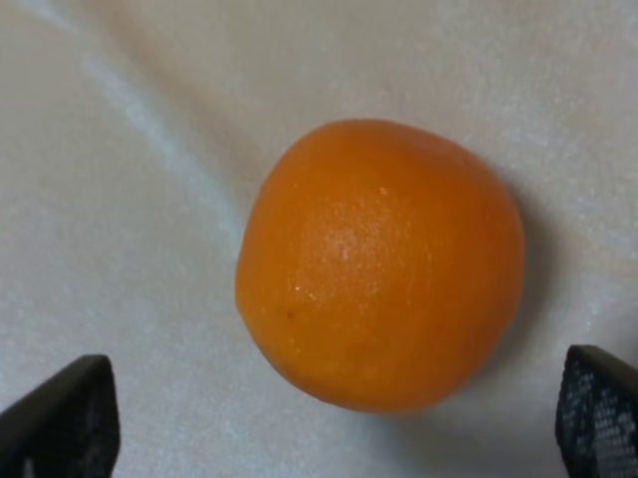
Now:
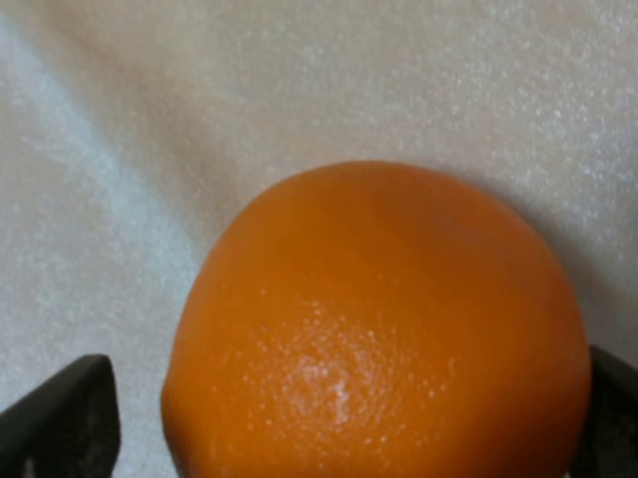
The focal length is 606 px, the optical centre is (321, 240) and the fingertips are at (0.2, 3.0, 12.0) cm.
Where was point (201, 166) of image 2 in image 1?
[233, 149]
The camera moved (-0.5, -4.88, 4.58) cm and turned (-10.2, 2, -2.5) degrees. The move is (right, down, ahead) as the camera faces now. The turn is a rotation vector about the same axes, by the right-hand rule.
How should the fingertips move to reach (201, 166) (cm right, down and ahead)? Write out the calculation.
In image 1: (233, 149)
Lens distortion: small
Corrected for the turn = (233, 149) rotated by (10.2, -2, 2.5) degrees = (213, 29)
Shift in y = 29 - 166 = -137 px
Pixels from centre = 29 - 240 = -211 px
Depth = (focal length * move down - pixels from centre * move ahead) / shift = (606 * (-4.88) - (-211) * 4.58) / (-137) = (-2957.28 - (-966.38)) / (-137) = -1990.9 / (-137) = 14.5 cm
Right of the camera = (x - centre x) * depth / focal length = (201 - 321) * 14.5 / 606 = -2.9 cm
Down from the camera = (y - centre y) * depth / focal length = (166 - 240) * 14.5 / 606 = -1.8 cm
From the fingertips = (right, down, depth) - fingertips = (-2.9, -1.8, 14.5) - (0.2, 3.0, 12.0) = (-3.1, -4.8, 2.5) cm
Would closing now pinch that exact spot? no
